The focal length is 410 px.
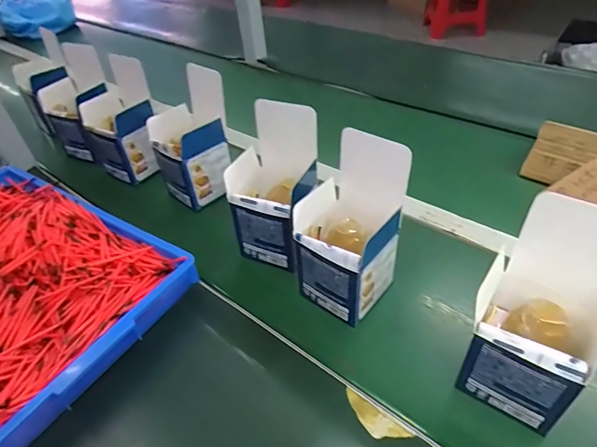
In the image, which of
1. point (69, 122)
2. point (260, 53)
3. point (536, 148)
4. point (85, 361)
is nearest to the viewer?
point (85, 361)

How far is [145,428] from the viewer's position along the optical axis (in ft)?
1.38

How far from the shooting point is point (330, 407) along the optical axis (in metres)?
0.51

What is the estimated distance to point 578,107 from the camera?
1075 mm

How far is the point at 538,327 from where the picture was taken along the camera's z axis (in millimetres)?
339

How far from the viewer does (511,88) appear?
1124 millimetres

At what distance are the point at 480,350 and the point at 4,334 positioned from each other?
45.9cm

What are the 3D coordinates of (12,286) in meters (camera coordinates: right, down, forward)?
(-0.310, 0.068, 0.442)

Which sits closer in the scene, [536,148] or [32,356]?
[32,356]

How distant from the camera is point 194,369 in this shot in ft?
1.44

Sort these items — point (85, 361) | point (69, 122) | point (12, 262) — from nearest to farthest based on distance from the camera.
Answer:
point (85, 361) → point (12, 262) → point (69, 122)

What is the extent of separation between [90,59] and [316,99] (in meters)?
0.61

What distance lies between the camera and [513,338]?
321mm

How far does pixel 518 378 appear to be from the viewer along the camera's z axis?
33.2 cm

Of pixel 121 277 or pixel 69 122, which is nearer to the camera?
pixel 121 277

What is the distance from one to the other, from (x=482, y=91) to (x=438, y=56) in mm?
161

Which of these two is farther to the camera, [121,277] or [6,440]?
[121,277]

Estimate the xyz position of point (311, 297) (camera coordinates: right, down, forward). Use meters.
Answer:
(0.015, 0.085, 0.473)

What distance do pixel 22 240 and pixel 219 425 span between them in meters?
0.31

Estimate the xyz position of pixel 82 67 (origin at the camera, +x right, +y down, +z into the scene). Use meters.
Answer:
(-0.409, -0.296, 0.773)

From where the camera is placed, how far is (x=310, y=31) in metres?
1.07

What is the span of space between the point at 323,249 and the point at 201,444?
0.848 feet

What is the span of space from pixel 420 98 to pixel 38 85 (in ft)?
3.20
